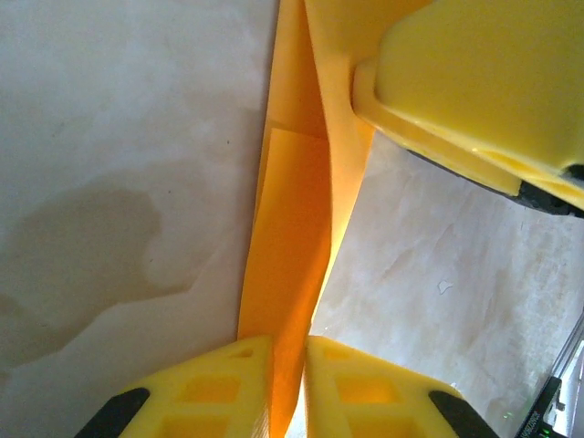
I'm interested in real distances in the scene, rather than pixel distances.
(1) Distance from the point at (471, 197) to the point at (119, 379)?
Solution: 172 millimetres
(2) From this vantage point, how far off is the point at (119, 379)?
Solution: 74 millimetres
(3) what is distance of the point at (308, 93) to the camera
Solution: 91 millimetres
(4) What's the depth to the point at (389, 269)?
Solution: 138 millimetres
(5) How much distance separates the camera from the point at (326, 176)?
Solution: 96 millimetres
